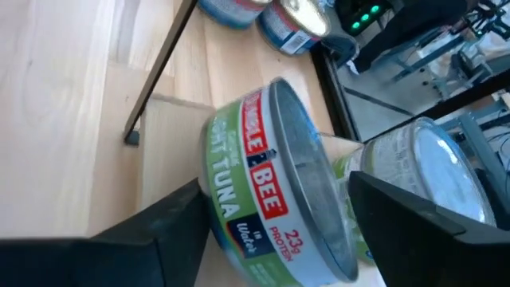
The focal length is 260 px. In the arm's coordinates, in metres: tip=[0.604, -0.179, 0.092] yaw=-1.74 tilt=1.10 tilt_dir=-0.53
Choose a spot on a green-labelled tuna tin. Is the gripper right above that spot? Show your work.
Green-labelled tuna tin: at (271, 191)
Spot straight below the gripper: (199, 234)
Offset right in the picture ≈ -0.021 m, ignoring height (the point only appears right of the landing spot because of the viewpoint)
Offset up in the picture ≈ -0.015 m, ignoring height (the point only appears above the landing spot because of the viewpoint)
Picture right, in the arm's axes = (cos(yaw), sin(yaw)) = (cos(-1.74), sin(-1.74)) = (-0.168, -0.986)
Picture up, in the arm's axes = (-sin(yaw), cos(yaw)) = (0.986, -0.168)
Move = offset right × picture right + offset up × picture up = -0.021 × (-0.168, -0.986) + (-0.015) × (0.986, -0.168) = (-0.011, 0.023) m
New position = tip + move = (0.604, -0.179) + (-0.011, 0.023) = (0.593, -0.156) m
Length of the move = √((-0.011)² + 0.023²) = 0.025 m
Lined up (within 0.02 m)? 0.025 ≥ 0.02, so no
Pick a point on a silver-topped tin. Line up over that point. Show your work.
Silver-topped tin: at (434, 163)
Spot straight below the gripper: (199, 234)
Offset right in the picture ≈ 0.093 m
Offset up in the picture ≈ 0.029 m
Picture right, in the arm's axes = (cos(yaw), sin(yaw)) = (cos(-1.74), sin(-1.74)) = (-0.168, -0.986)
Picture up, in the arm's axes = (-sin(yaw), cos(yaw)) = (0.986, -0.168)
Move = offset right × picture right + offset up × picture up = 0.093 × (-0.168, -0.986) + 0.029 × (0.986, -0.168) = (0.013, -0.097) m
New position = tip + move = (0.604, -0.179) + (0.013, -0.097) = (0.617, -0.276) m
Length of the move = √(0.013² + (-0.097)²) = 0.098 m
Lined up before the move (within 0.02 m)? 0.098 ≥ 0.02, so no
